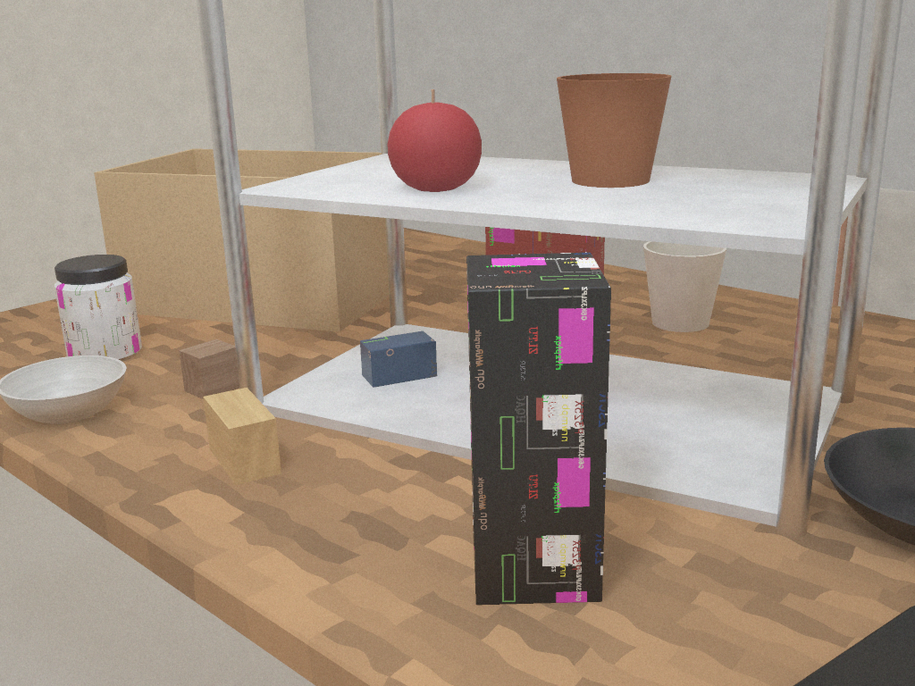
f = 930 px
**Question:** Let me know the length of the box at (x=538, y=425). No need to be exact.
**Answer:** 21 centimeters.

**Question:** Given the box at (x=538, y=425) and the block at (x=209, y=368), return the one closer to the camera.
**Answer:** The box.

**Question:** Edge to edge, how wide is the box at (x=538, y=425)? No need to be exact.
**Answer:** 7 centimeters.

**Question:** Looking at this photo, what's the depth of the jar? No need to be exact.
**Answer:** 93 centimeters.

